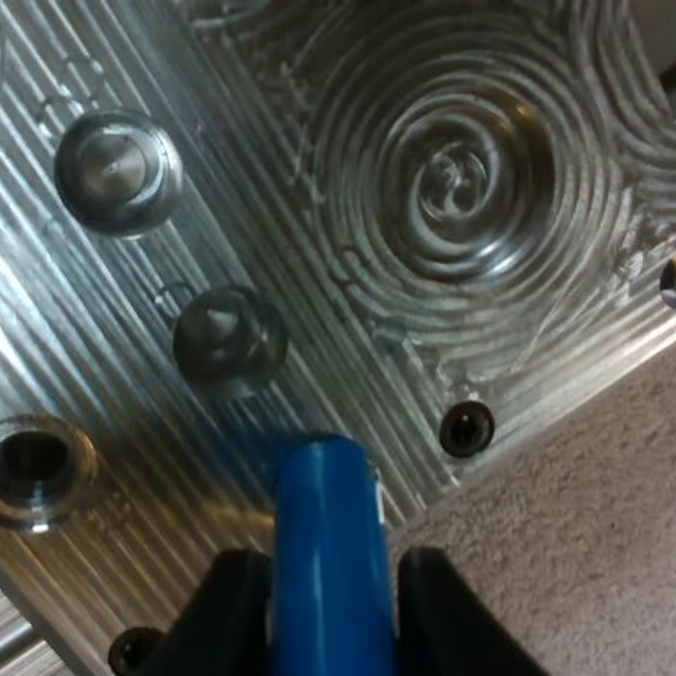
### Width of the metal fixture seen at <117, 162> please.
[A] 8.7 centimetres [B] 5.2 centimetres [C] 1.8 centimetres [D] 3.1 centimetres
C

### Say which is nearer to the lens: the blue cylinder or the metal fixture seen at <117, 162>.
[A] the metal fixture [B] the blue cylinder
B

